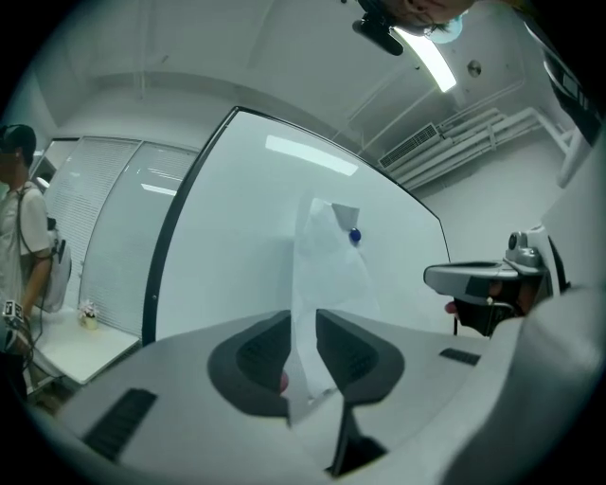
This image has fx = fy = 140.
In camera coordinates, pixel (x=318, y=368) has a depth of 18.2 centimetres.
Between pixel (x=240, y=257) and pixel (x=384, y=179), the one that comes first in depth is pixel (x=240, y=257).
Along the camera's viewing axis, pixel (x=401, y=211) is 45.1 centimetres out.
The depth at pixel (x=222, y=267) is 17.7 centimetres.
Measured point to point, pixel (x=318, y=368) and pixel (x=222, y=267) are 21.2 centimetres apart.
The photo places pixel (x=367, y=178) at a depth of 40.9 centimetres.
Relative to the camera, pixel (x=371, y=159) sits at a depth of 209.3 centimetres.
